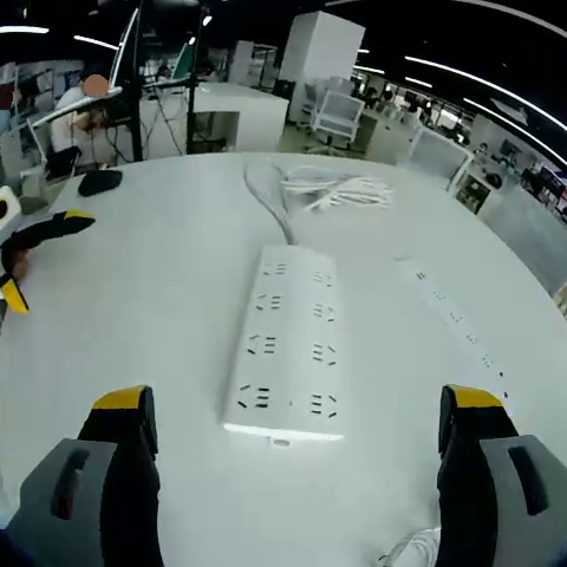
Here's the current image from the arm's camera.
Q1. To bring the white power strip @ (x=281, y=343) over to the loose coil @ (x=328, y=189), does the robot need to move it down or up in the image?
1. up
2. down
A1. 1.

Q2. What camera-frame translation would place the loose coil @ (x=328, y=189) exactly where the black mouse @ (x=100, y=181) is (left/right, up/down, forward/back)?
1. 43.0 cm to the left, 3.7 cm up, 5.9 cm back
2. 43.0 cm to the left, 3.7 cm down, 5.9 cm back
3. 43.0 cm to the right, 3.7 cm down, 5.9 cm back
4. 43.0 cm to the right, 3.7 cm up, 5.9 cm back
A2. 1.

Q3. Would carrying the white power strip @ (x=281, y=343) to the loose coil @ (x=328, y=189) move it farther from the camera or closer to the camera?
1. farther
2. closer
A3. 1.

Q4. State whether the white power strip @ (x=281, y=343) lies to the right or left of the black mouse @ (x=100, y=181) as seen in the image.
1. left
2. right
A4. 2.

Q5. is the white power strip @ (x=281, y=343) too wide for a gripper opening of 6.1 cm?
1. Yes
2. No
A5. 1.

